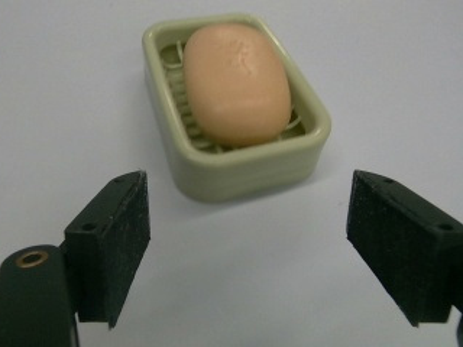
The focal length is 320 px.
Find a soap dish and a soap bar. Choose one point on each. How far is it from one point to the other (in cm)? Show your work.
Soap dish: pixel (220, 172), depth ≈ 15.3 cm
Soap bar: pixel (238, 90), depth ≈ 15.9 cm
Gap in the image plane ≈ 4.3 cm
Depth gap = 15.9 − 15.3 = 0.6 cm
Total distance = √(gap in the image plane² + depth gap²) = √(4.3² + 0.6²) = 4.3 cm
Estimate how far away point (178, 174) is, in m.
0.165
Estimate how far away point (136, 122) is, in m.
0.200
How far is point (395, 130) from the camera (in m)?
0.208
